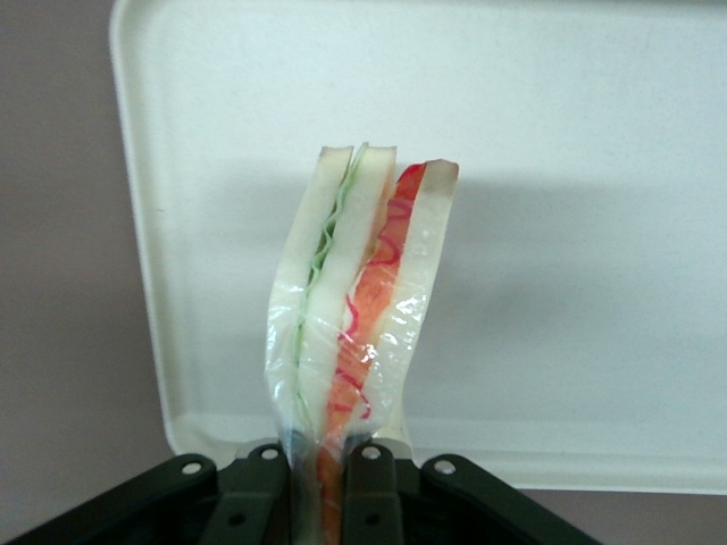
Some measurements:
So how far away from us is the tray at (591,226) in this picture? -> 22.3 centimetres
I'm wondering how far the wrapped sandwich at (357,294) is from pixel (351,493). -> 5.0 centimetres
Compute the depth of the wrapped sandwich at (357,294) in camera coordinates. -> 12.2 centimetres
